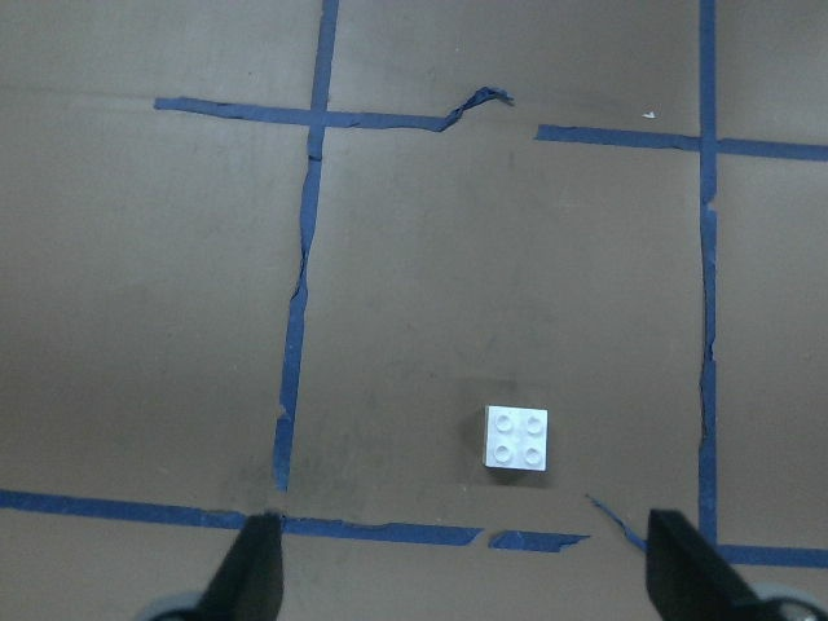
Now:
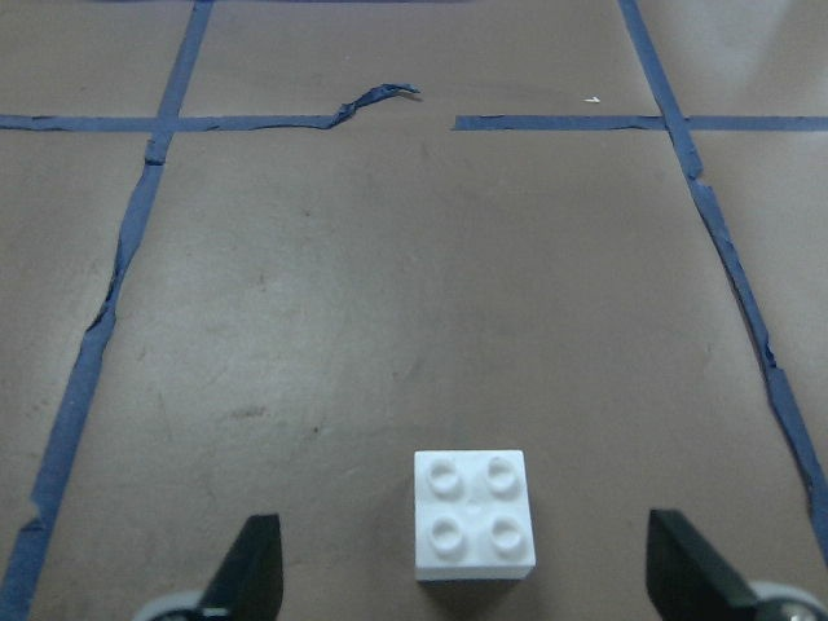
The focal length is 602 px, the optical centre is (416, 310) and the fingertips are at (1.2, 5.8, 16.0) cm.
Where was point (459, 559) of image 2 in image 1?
[507, 464]
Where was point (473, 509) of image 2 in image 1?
[517, 439]
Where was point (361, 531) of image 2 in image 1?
[455, 435]
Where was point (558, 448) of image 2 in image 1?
[568, 399]
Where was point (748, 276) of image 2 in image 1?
[718, 291]
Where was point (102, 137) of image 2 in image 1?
[273, 129]
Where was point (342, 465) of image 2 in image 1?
[446, 397]
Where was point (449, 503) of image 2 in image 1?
[505, 435]
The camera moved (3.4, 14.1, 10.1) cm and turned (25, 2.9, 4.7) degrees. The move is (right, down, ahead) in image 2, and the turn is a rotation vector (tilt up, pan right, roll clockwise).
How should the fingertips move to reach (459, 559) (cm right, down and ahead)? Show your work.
In image 1: (507, 464)
Lens distortion: small
With the camera's turn undone = (507, 464) rotated by (-25, -2.9, -4.7) degrees = (522, 790)
Disparity in y = 790 − 559 = 231 px
Pixels from centre = 790 − 310 = 480 px
Depth = (focal length × move down − pixels from centre × move ahead) / disparity = (602 × 14.1 − 480 × 10.1) / 231 = (8488.2 − 4848) / 231 = 3640.2 / 231 = 15.8 cm
Right of the camera = (x − centre x) × depth / focal length = (459 − 416) × 15.8 / 602 = 1.1 cm
Down from the camera = (y − centre y) × depth / focal length = (559 − 310) × 15.8 / 602 = 6.5 cm
Offset = (right, down, depth) − fingertips = (1.1, 6.5, 15.8) − (1.2, 5.8, 16.0) = (-0.1, 0.7, -0.2) cm
Would closing now pinch that exact spot? yes
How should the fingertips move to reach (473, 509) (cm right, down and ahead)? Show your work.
In image 1: (517, 439)
Lens distortion: small
With the camera's turn undone = (517, 439) rotated by (-25, -2.9, -4.7) degrees = (529, 752)
Disparity in y = 752 − 509 = 243 px
Pixels from centre = 752 − 310 = 442 px
Depth = (focal length × move down − pixels from centre × move ahead) / disparity = (602 × 14.1 − 442 × 10.1) / 243 = (8488.2 − 4464.2) / 243 = 4024 / 243 = 16.6 cm
Right of the camera = (x − centre x) × depth / focal length = (473 − 416) × 16.6 / 602 = 1.6 cm
Down from the camera = (y − centre y) × depth / focal length = (509 − 310) × 16.6 / 602 = 5.5 cm
Offset = (right, down, depth) − fingertips = (1.6, 5.5, 16.6) − (1.2, 5.8, 16.0) = (0.4, -0.3, 0.6) cm
Would closing now pinch that exact spot? maybe
